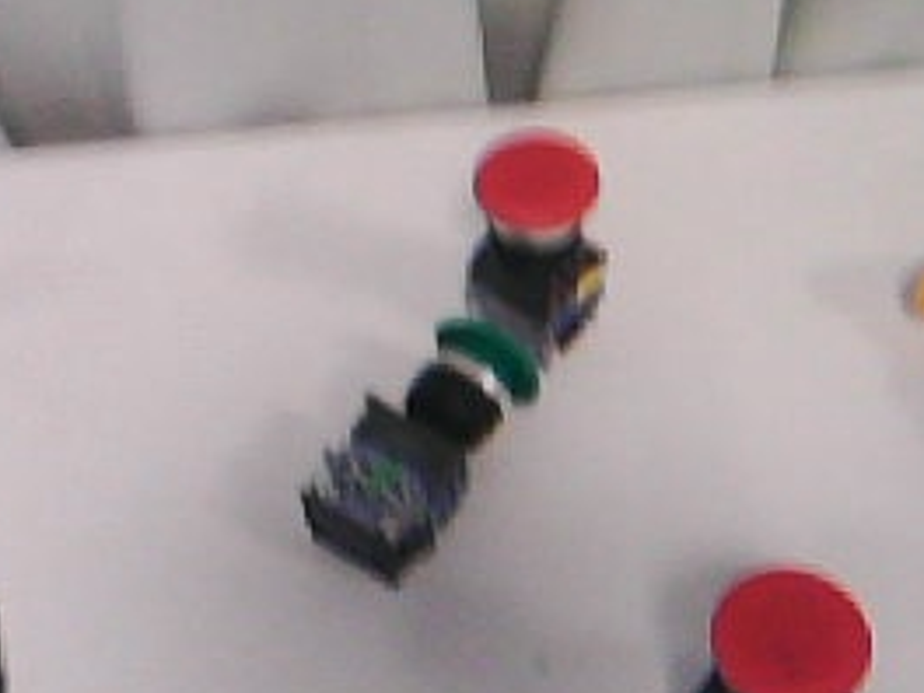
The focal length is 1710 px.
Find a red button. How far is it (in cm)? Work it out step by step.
Position in the image: (792, 645)
Edge pixels: (712, 644), (869, 644)
Span in pixels = 869 - 712 = 157 px
Real span ~ 3.8 cm
Distance = focal length * real span / span in pixels = 1710 * 3.8 / 157 = 41.4 cm
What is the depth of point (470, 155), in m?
0.614
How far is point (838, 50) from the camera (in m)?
0.633
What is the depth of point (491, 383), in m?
0.514
